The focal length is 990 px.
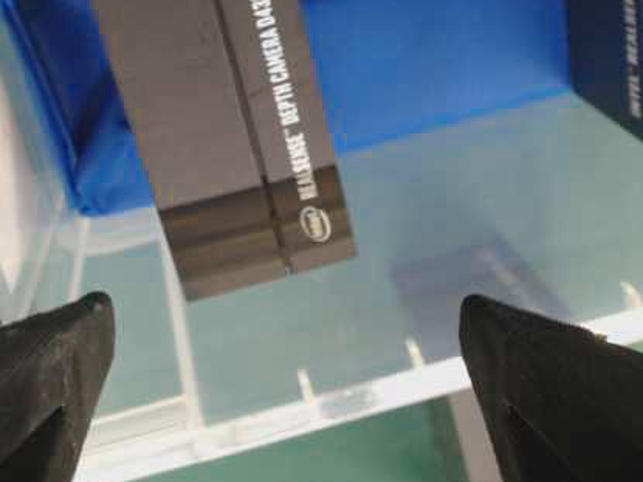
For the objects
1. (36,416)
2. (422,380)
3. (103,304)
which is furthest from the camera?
(422,380)

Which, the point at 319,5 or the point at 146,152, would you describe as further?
the point at 319,5

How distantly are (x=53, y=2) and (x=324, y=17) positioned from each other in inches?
3.70

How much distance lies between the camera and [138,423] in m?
0.257

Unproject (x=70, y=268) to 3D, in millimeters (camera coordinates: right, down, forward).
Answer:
(-86, 9, 334)

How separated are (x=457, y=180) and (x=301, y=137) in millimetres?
89

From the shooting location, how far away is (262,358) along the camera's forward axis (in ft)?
0.905

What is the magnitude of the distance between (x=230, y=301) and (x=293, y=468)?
0.608 ft

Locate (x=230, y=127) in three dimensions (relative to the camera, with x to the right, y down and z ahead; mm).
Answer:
(-25, -31, 271)

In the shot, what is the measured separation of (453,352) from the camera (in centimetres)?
26.3

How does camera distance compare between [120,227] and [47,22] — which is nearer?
[47,22]

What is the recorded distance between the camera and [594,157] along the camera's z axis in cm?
34.1

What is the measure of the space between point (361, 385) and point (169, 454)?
53mm

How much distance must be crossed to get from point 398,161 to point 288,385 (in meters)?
0.128

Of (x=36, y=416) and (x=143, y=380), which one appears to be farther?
(x=143, y=380)

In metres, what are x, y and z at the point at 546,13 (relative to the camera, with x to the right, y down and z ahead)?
(0.082, -0.083, 0.367)

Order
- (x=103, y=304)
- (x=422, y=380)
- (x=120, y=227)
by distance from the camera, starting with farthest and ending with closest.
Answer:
(x=120, y=227), (x=422, y=380), (x=103, y=304)

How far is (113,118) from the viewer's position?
0.352m

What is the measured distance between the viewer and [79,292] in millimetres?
326

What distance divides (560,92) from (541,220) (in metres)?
0.087

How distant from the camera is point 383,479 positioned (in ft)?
1.572

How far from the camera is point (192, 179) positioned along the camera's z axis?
0.900ft

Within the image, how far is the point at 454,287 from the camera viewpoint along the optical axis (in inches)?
11.48
